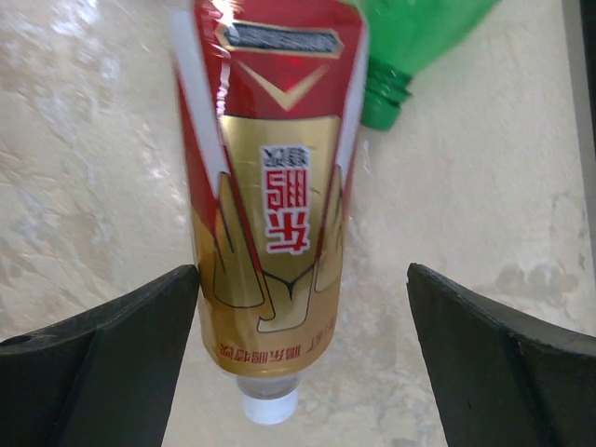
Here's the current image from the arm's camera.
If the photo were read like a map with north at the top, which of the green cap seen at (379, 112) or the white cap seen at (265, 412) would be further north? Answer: The green cap.
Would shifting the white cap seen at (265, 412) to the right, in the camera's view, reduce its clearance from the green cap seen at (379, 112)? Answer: Yes.
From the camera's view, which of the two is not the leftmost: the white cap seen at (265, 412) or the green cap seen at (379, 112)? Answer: The green cap.
